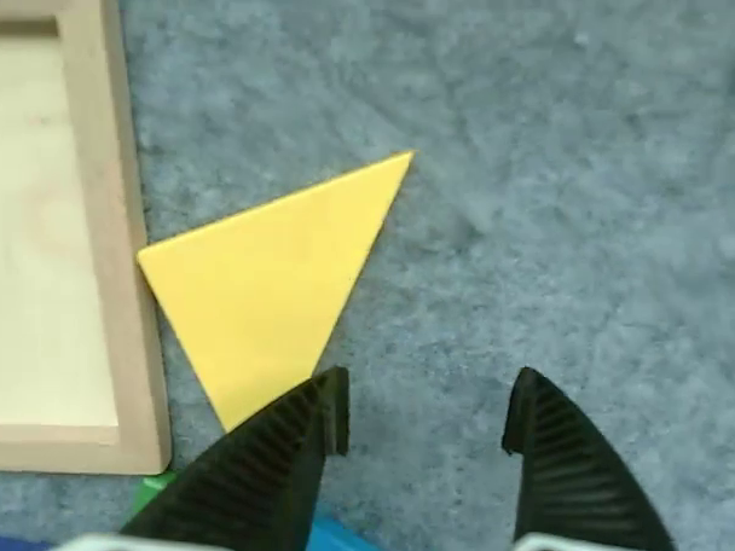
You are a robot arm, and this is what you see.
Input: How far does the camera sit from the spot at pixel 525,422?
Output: Around 10.7 centimeters.
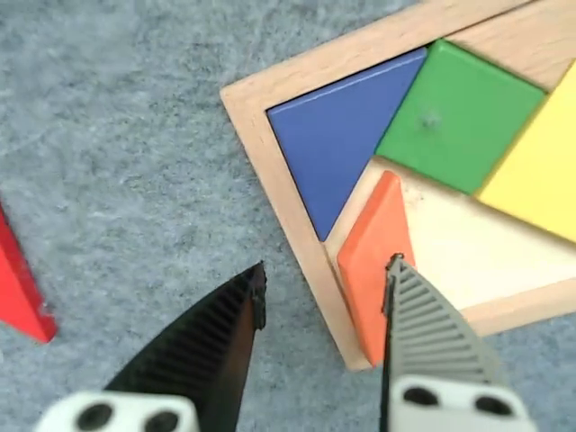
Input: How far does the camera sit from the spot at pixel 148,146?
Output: Around 13.3 centimeters.
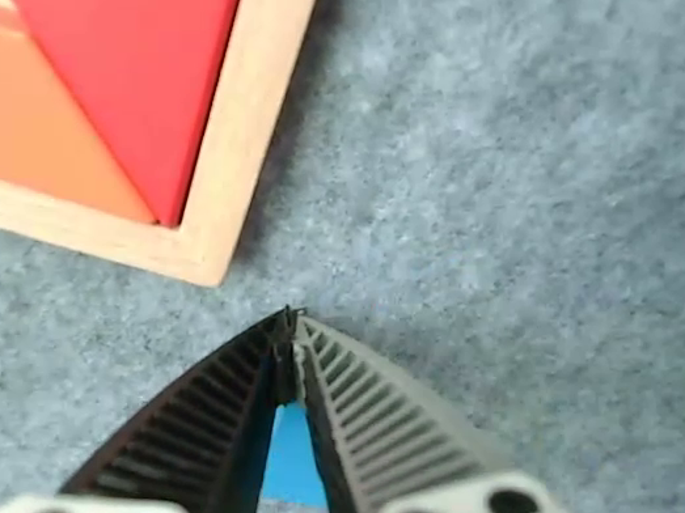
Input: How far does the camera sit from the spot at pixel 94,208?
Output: Around 9.7 centimeters.
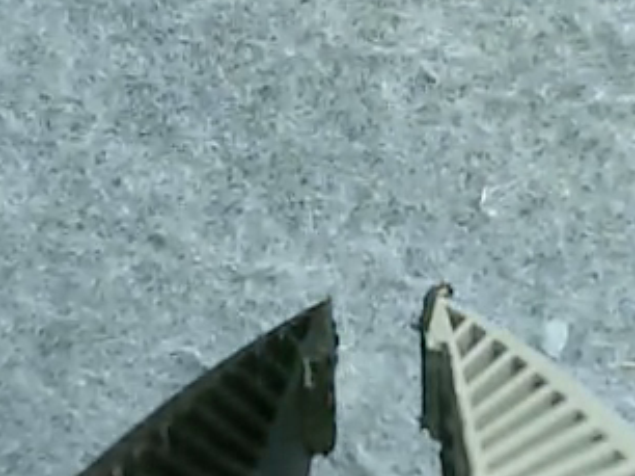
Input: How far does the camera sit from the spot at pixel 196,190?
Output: Around 16.5 centimeters.
